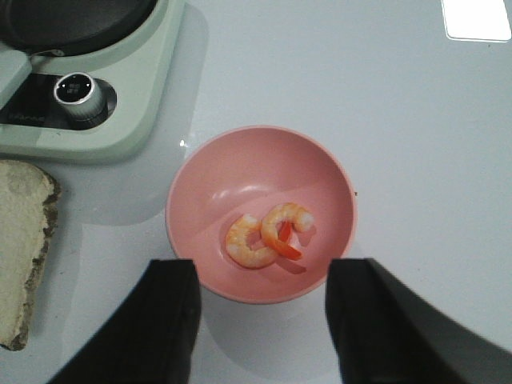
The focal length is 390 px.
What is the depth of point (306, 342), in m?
0.298
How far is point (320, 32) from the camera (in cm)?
42.9
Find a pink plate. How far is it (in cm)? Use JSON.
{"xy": [253, 168], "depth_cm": 33.3}
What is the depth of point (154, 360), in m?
0.073
